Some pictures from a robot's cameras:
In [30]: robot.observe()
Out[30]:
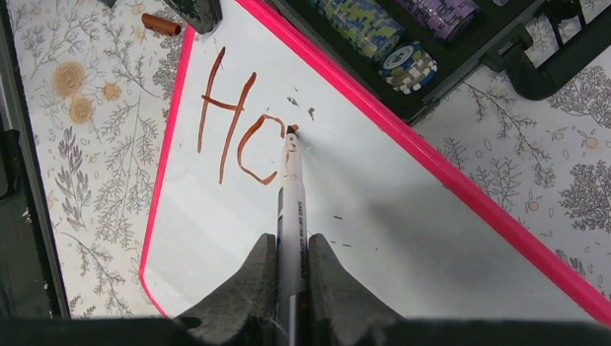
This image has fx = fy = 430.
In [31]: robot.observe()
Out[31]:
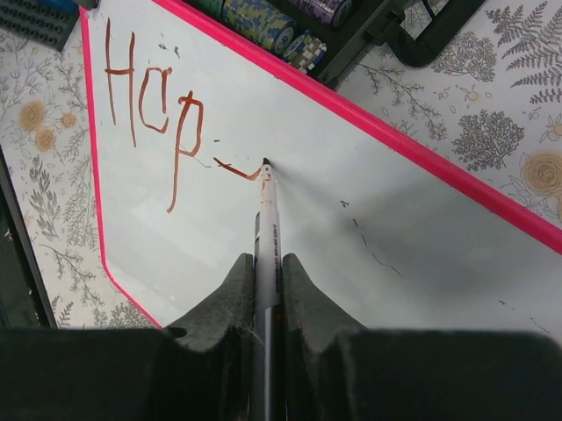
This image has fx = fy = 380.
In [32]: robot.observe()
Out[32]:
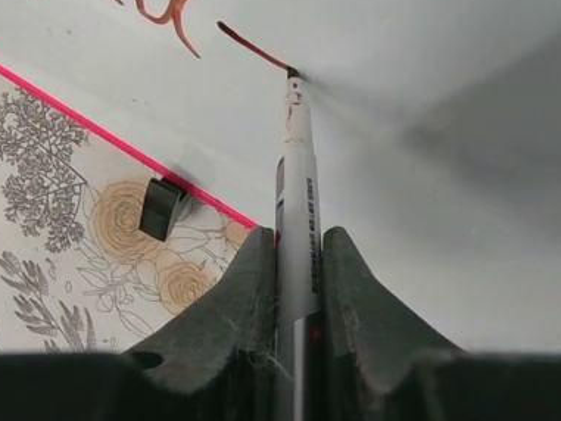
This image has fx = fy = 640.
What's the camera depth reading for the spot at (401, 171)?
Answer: 21.3 centimetres
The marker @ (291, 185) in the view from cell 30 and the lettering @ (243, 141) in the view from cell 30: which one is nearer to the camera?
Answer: The marker
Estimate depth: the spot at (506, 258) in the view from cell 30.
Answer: 14.3 centimetres
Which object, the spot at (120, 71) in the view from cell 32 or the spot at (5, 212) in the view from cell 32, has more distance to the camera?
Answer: The spot at (5, 212) in the view from cell 32
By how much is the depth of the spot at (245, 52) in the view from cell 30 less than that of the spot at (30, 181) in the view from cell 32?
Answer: 13.2 centimetres
